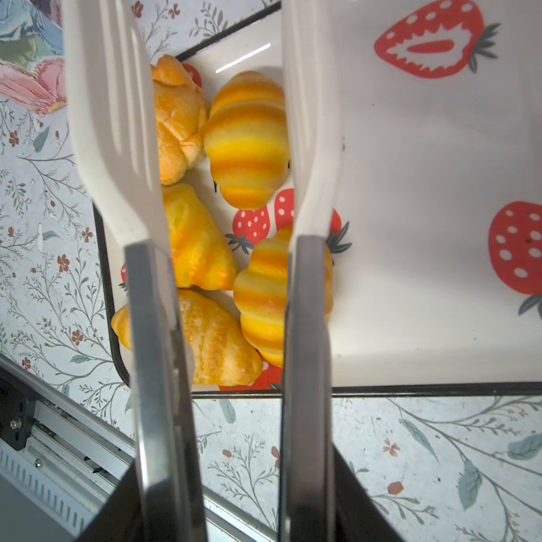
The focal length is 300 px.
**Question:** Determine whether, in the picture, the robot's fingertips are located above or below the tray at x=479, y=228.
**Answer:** The robot's fingertips appear below the tray at x=479, y=228 in the picture.

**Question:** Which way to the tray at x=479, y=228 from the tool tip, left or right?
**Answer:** It's right for the tray at x=479, y=228.

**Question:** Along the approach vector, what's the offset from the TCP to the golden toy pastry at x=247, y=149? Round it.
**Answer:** Something like 15 centimetres.

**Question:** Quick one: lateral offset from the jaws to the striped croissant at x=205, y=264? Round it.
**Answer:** Something like 2 centimetres left.

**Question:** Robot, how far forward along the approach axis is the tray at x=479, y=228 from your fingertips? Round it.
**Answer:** Roughly 11 centimetres ahead of the tips.

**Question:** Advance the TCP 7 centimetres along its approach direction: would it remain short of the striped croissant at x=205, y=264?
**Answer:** yep

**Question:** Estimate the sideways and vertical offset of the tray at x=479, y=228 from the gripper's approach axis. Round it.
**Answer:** Go 15 centimetres right and 2 centimetres up.

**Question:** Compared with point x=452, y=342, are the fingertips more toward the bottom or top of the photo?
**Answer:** The fingertips are nearer the bottom of the photo than point x=452, y=342.

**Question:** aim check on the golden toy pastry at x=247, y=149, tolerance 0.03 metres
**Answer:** nope

